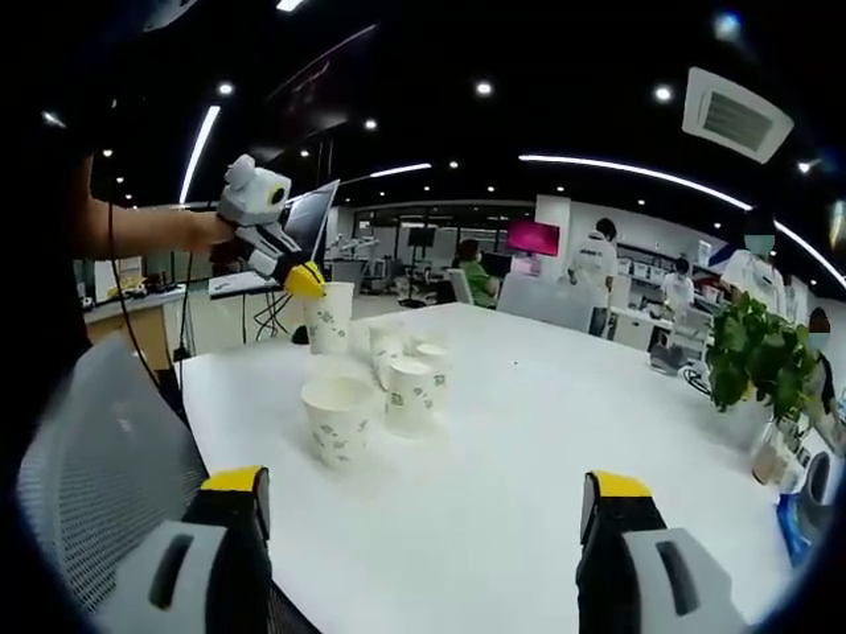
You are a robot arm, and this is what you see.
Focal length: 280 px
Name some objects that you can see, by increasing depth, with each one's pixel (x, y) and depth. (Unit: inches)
black monitor: [306, 221], 26.4 in
gray mesh chair: [571, 312], 42.0 in
gray mesh chair: [458, 278], 85.4 in
pink monitor screen: [526, 235], 110.4 in
black monitor: [418, 237], 176.5 in

